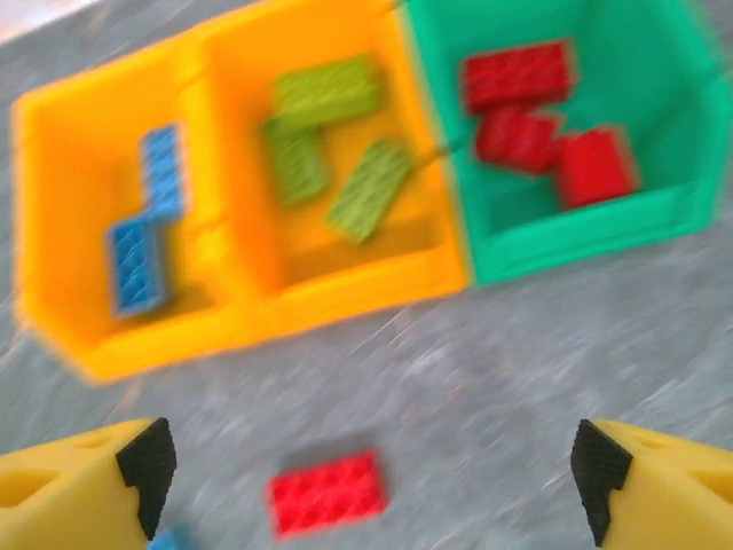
Would moving the gripper 30 cm in its pointing direction leave it still before the green container seen at (653, 71)?
[1] No
[2] Yes
Answer: [1] No
Is the pointing axis of your fingers within 2.6 cm of the lime green brick seen at (293, 154)?
[1] Yes
[2] No
Answer: [2] No
To get my fingers lined up with the lime green lego seen at (364, 199), which way and how far do I move sideways? Answer in cm.
Answer: 0.5 cm left
